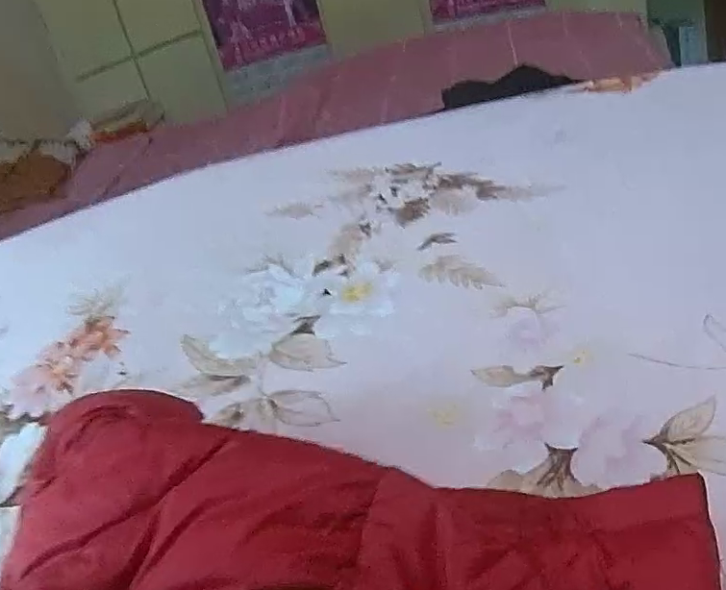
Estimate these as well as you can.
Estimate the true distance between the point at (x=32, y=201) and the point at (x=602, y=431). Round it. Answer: approx. 73 inches
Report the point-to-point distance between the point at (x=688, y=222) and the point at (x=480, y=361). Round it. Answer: approx. 6 inches
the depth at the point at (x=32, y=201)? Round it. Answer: approx. 70 inches
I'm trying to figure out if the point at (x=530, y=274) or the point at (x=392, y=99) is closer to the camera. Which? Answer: the point at (x=530, y=274)
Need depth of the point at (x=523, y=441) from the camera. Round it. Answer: approx. 11 inches
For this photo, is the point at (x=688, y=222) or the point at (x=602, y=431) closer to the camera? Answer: the point at (x=602, y=431)
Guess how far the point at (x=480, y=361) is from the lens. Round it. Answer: approx. 13 inches
